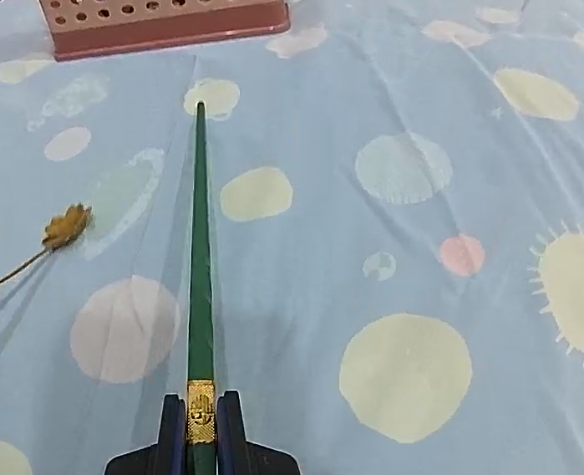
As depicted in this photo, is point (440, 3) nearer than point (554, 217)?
No

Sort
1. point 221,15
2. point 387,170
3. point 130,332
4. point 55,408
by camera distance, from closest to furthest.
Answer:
1. point 55,408
2. point 130,332
3. point 387,170
4. point 221,15

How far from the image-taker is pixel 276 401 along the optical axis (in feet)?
0.553

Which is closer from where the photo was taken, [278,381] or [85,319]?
[278,381]

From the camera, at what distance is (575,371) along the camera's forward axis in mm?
165

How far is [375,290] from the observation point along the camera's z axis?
0.641 feet

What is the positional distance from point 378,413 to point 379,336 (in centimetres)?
3.0

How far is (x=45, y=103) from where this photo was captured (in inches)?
12.64

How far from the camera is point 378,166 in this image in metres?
0.242

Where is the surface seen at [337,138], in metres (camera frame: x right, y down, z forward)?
(0.024, -0.050, 0.259)

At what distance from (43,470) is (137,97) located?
231 millimetres

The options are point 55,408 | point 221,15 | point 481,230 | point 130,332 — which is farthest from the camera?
point 221,15

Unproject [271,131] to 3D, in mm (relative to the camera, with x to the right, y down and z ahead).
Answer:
(-10, -55, 267)

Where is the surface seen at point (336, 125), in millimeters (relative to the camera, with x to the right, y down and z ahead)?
(24, -58, 266)

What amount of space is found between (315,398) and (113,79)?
26.1 cm

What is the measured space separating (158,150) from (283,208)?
0.278 feet

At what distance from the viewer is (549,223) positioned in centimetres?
21.1

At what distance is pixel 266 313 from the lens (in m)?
0.193

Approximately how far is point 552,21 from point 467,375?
1.072 feet

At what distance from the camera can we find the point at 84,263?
21.8 centimetres

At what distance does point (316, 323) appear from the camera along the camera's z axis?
7.41 inches

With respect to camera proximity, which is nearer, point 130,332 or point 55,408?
point 55,408
